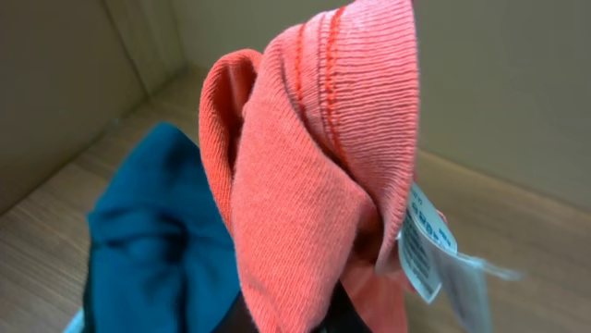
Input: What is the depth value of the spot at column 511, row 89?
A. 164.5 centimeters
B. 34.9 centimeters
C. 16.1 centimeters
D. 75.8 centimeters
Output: B.
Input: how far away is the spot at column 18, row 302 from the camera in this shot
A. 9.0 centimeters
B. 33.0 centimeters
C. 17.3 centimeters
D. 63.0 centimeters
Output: B.
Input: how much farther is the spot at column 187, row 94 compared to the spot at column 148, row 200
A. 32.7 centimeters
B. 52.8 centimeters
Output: A.
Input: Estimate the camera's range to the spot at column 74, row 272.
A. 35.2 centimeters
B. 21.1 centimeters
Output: A.
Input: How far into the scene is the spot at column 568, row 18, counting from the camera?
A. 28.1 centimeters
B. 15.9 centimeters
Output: A.
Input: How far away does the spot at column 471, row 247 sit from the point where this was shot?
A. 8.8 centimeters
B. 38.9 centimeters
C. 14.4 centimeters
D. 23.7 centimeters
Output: B.
